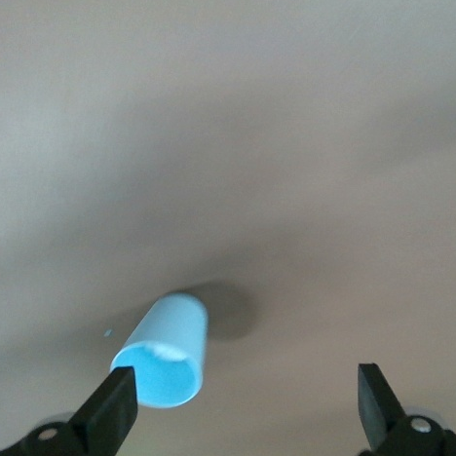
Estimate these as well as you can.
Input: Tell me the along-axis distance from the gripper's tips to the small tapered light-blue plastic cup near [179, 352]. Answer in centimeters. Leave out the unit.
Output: 13.3
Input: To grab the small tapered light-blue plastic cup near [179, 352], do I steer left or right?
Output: left
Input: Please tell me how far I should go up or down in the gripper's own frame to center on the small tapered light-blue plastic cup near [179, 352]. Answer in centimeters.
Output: 5.2 down
